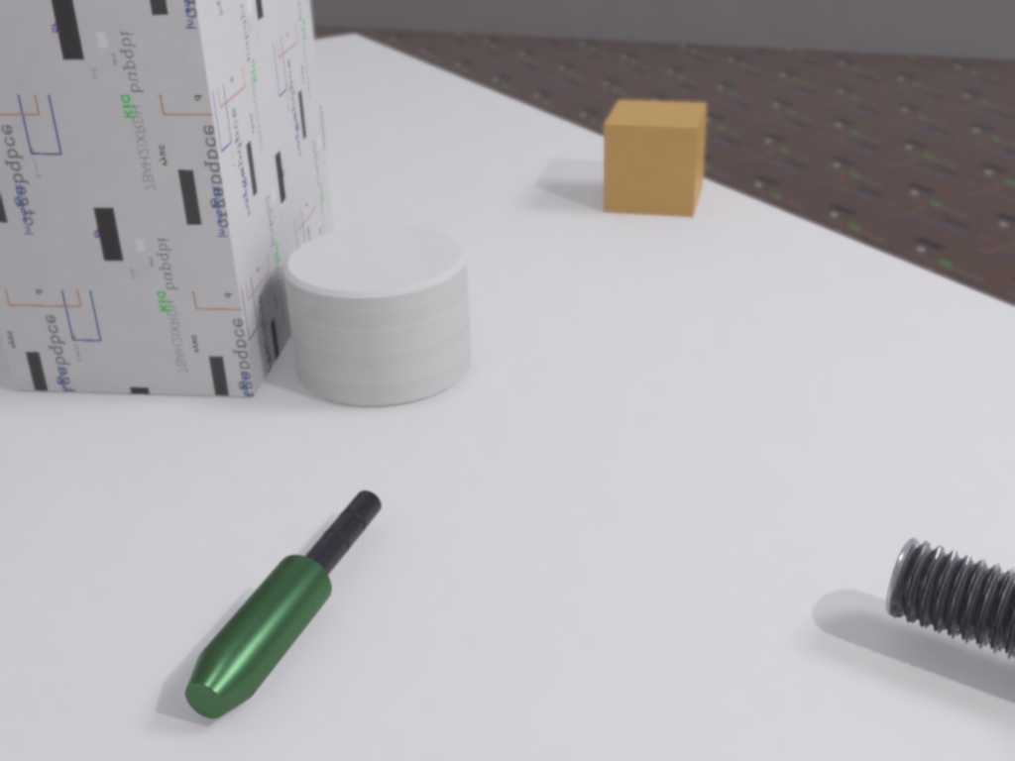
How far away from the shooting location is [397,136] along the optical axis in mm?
532

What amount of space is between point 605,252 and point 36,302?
0.182 metres

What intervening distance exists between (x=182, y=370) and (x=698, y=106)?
0.220 metres

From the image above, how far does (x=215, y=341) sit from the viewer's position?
1.029ft

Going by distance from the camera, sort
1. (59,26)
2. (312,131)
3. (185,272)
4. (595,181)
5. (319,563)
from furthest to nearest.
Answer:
(595,181)
(312,131)
(185,272)
(59,26)
(319,563)

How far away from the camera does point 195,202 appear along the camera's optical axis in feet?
0.970

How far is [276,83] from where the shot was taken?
0.332 m

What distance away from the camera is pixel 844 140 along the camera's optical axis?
2.656 meters

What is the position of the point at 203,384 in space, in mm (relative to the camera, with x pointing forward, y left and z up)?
(320, 81, -1)

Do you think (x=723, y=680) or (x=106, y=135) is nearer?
(x=723, y=680)

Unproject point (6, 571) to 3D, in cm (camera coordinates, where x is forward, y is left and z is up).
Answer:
(25.6, 10.7, -4.1)

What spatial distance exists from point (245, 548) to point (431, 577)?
1.69 inches

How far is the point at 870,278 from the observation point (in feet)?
1.241

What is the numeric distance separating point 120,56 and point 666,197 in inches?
8.28

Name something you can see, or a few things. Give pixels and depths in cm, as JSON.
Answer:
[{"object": "plug", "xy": [274, 616], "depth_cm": 22.3}]

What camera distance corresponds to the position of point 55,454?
0.299 meters

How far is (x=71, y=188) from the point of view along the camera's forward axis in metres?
0.298

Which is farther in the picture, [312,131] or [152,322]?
[312,131]
